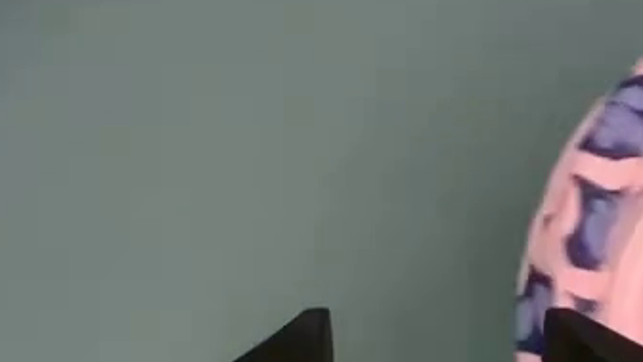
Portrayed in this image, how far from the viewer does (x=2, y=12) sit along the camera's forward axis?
0.721ft

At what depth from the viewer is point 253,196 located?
0.666 feet

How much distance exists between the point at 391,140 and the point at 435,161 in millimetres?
16

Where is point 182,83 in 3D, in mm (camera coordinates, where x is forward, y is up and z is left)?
(211, 31, 45)

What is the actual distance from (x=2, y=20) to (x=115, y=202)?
72mm

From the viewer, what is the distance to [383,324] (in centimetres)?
19.3

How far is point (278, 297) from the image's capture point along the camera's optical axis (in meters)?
0.20

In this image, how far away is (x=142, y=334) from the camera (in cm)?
19.8

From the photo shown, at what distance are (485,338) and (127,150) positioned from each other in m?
0.13

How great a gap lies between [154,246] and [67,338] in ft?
0.13

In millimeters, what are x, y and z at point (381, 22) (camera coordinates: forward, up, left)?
(209, 52, -21)

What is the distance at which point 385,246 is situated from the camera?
0.20 meters

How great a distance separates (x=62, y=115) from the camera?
21.2 centimetres

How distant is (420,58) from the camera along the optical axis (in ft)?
0.68

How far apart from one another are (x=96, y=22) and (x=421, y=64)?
10.8cm

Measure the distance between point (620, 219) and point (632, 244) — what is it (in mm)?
14

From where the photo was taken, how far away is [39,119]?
0.698 ft

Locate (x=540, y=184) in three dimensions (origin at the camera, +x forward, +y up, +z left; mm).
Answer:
(196, -1, -71)
